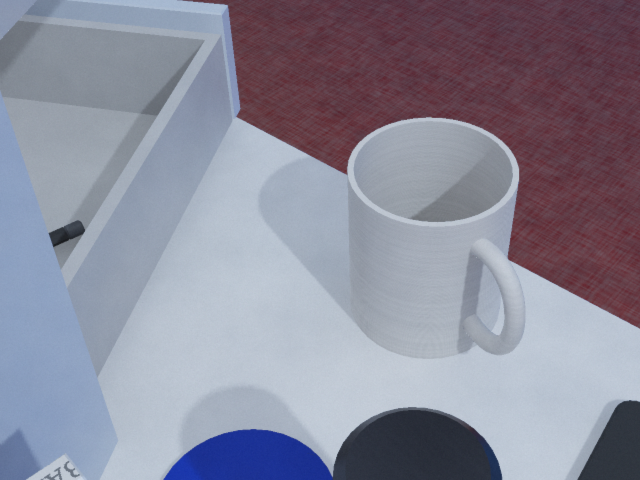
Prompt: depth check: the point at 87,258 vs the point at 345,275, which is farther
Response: point at 345,275

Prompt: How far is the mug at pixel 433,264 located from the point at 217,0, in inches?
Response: 85.1

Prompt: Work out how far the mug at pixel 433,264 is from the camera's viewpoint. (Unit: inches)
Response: 17.0

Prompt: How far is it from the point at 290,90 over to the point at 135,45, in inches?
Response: 61.9

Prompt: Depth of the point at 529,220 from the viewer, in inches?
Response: 70.5

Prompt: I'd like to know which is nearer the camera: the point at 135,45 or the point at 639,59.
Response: point at 135,45

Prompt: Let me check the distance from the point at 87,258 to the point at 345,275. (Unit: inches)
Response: 6.2

